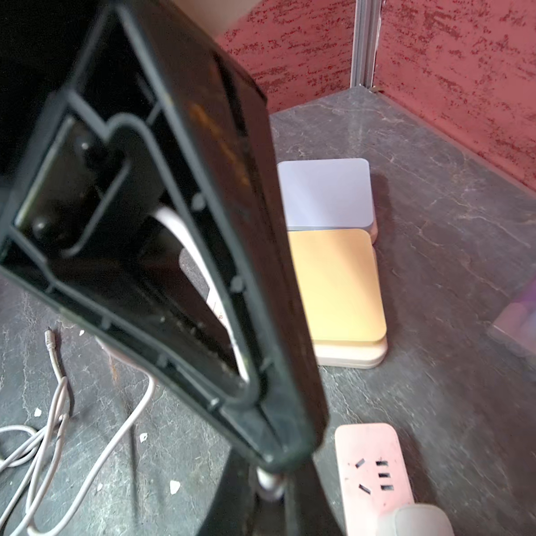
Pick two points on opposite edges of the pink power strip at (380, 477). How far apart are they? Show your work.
Physical span ≈ 4.4 cm
Edges: (340, 482), (407, 474)
Span in pixels = √((407 - 340)² + (482 - 474)²) = 67 px
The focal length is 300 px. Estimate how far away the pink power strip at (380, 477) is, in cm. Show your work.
Depth = focal length × physical span / span in pixels = 300 × 4.4 / 67 = 19.7 cm
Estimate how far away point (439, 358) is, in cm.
26.8
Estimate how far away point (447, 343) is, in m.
0.275
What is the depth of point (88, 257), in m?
0.072
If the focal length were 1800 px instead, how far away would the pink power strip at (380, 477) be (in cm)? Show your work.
Depth = focal length × physical span / span in pixels = 1800 × 4.4 / 67 = 118.2 cm
